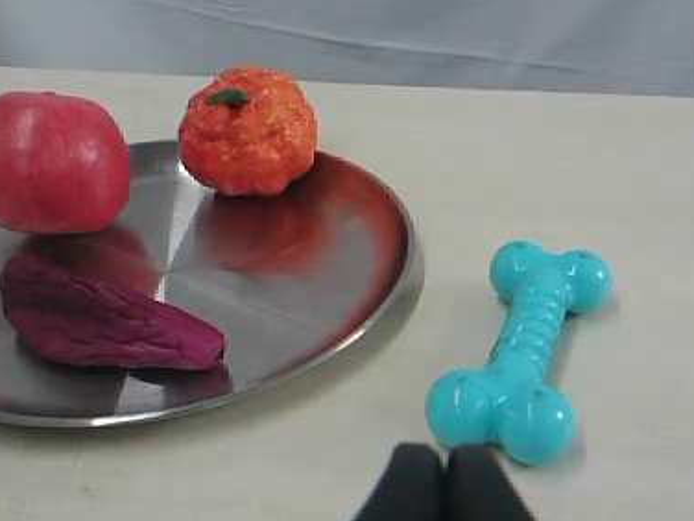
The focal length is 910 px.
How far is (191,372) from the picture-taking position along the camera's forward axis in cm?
41.5

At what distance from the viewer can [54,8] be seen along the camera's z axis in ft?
3.861

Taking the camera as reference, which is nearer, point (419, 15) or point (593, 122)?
point (593, 122)

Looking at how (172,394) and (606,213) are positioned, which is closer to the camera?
(172,394)

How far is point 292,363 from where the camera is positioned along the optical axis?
411 mm

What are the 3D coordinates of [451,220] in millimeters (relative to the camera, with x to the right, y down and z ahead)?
(60, -23, 523)

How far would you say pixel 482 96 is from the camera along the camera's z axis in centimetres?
66.9

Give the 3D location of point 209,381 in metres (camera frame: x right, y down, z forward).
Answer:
(-0.061, 0.054, 0.408)

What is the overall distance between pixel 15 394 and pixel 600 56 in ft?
2.676

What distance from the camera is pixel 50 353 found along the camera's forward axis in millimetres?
422

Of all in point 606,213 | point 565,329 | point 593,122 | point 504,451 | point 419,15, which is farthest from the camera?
point 419,15

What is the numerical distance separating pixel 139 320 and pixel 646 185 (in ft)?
1.026

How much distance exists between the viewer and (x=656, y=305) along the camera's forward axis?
1.456 ft

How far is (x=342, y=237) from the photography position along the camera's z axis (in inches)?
19.79

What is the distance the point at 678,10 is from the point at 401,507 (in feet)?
3.268

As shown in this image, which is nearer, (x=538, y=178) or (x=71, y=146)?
(x=71, y=146)

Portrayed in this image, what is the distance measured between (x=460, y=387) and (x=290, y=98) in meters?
0.237

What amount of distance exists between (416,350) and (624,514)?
0.129 m

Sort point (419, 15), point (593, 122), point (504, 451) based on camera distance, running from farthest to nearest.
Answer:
point (419, 15), point (593, 122), point (504, 451)

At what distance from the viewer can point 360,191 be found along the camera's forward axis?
528 mm

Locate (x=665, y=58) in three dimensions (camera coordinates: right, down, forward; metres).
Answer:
(0.358, -0.228, 1.008)

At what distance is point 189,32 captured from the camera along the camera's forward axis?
116.8 centimetres

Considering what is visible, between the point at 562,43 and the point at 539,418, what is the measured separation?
0.777 metres
